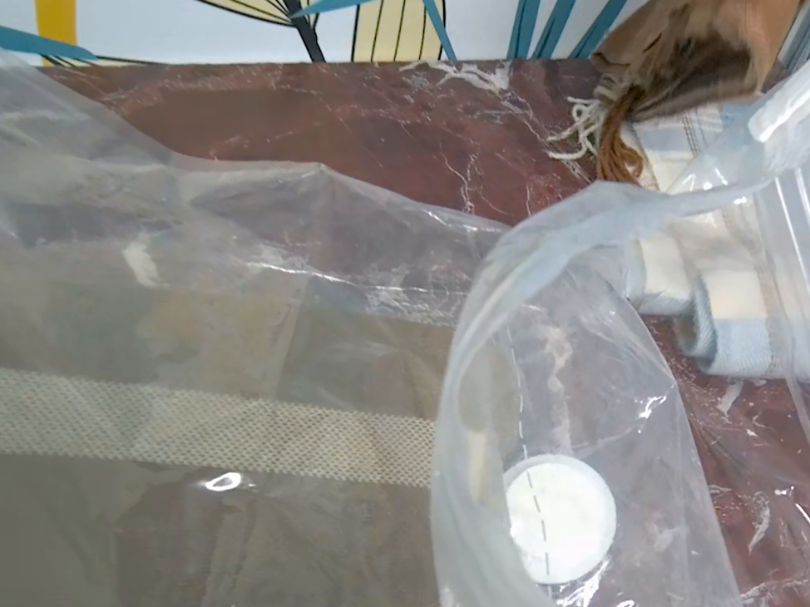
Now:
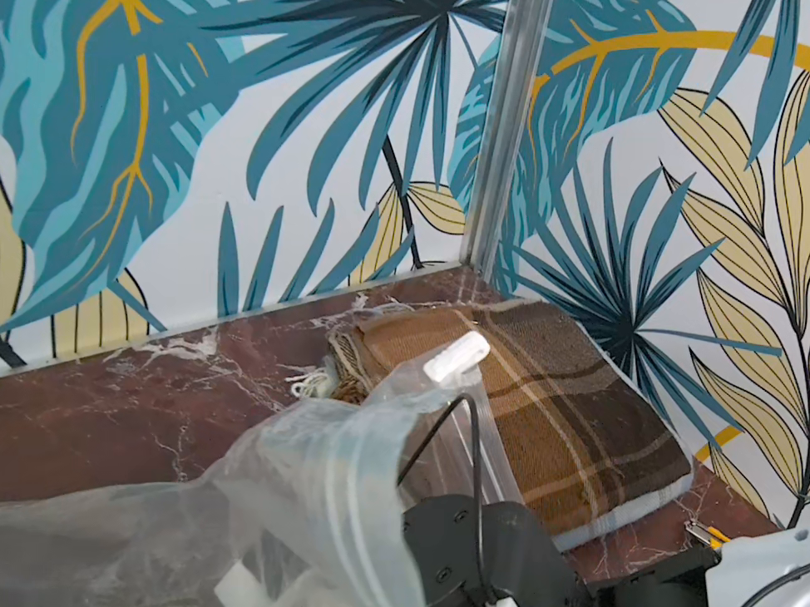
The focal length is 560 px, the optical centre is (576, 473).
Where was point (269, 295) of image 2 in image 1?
[562, 45]
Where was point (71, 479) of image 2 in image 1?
[364, 178]
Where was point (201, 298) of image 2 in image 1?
[496, 29]
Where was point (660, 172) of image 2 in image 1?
out of view
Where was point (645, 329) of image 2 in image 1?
out of view
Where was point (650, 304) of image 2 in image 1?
out of view
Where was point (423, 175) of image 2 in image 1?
out of view
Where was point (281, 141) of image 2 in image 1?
out of view
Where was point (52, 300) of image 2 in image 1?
out of view
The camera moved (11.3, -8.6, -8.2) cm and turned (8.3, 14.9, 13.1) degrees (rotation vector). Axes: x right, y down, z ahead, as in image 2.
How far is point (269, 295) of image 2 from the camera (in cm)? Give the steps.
Same point in image 1: (562, 45)
Lens distortion: small, but non-square pixels can throw off triangulation
Depth ≈ 62.4 cm
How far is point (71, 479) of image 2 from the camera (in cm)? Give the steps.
Same point in image 1: (364, 178)
Lens distortion: small, but non-square pixels can throw off triangulation
Depth ≈ 40.8 cm
